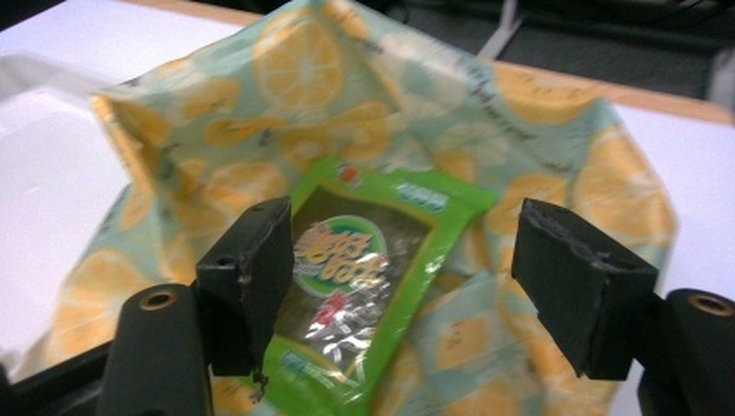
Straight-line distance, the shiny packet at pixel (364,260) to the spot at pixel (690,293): 15 centimeters.
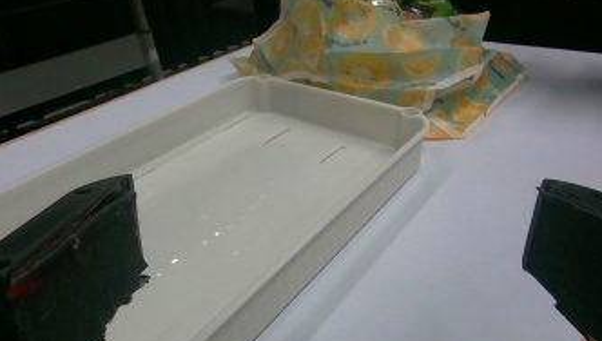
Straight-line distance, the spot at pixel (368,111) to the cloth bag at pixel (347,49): 6 centimeters.
